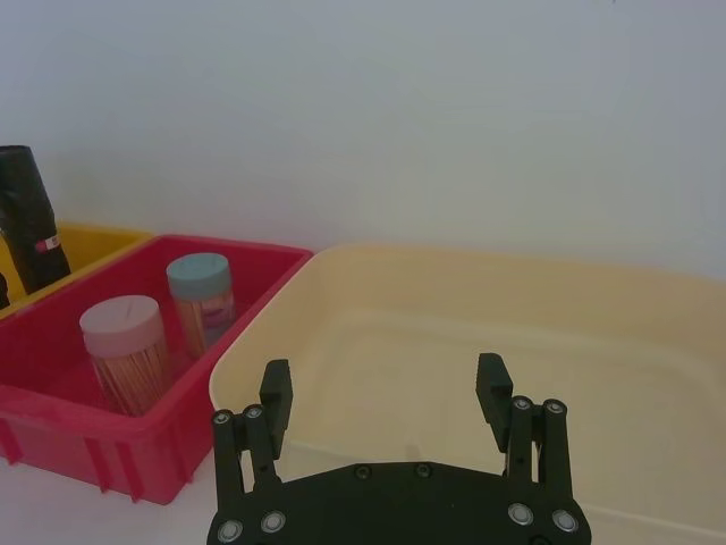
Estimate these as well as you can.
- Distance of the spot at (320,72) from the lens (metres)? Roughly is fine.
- 0.38 metres
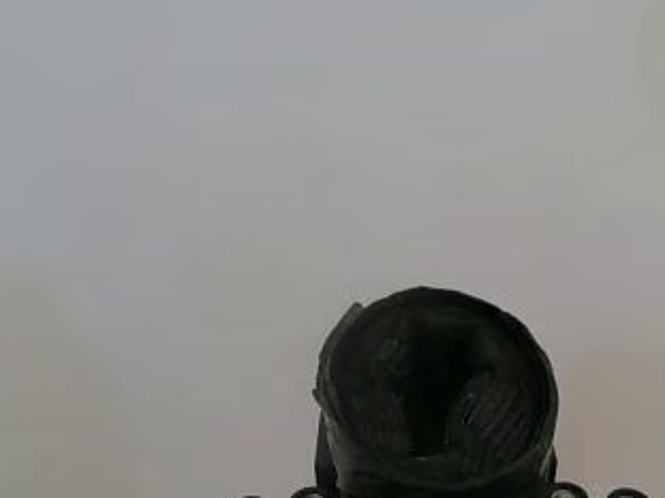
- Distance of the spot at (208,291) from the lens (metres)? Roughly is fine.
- 0.29 metres
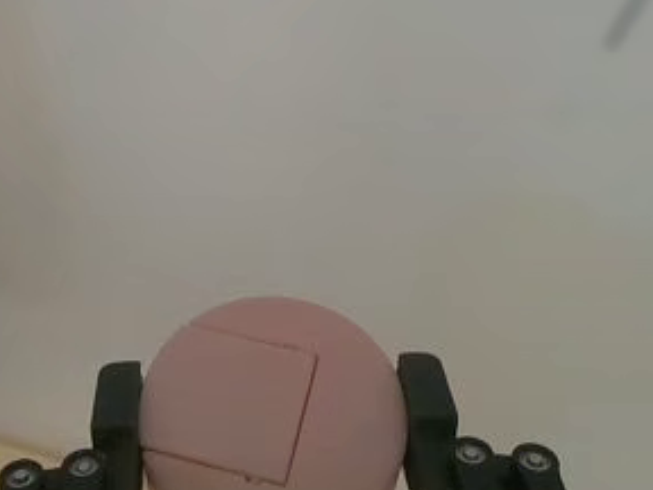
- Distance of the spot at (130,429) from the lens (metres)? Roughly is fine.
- 0.16 metres
